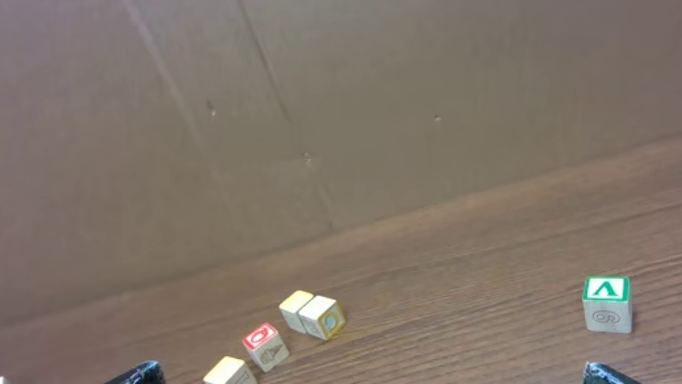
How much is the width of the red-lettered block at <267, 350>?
0.031 m

